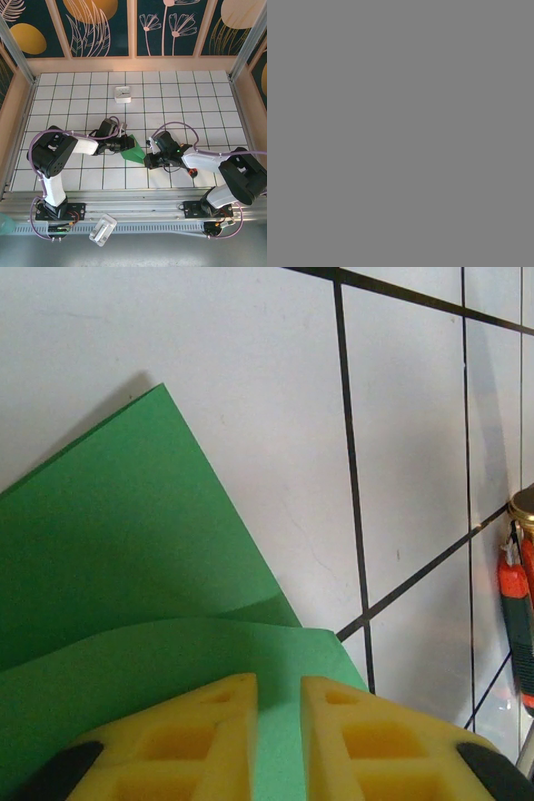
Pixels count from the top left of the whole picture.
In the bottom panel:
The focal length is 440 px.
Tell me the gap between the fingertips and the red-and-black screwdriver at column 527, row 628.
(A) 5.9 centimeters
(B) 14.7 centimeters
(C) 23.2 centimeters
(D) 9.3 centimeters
C
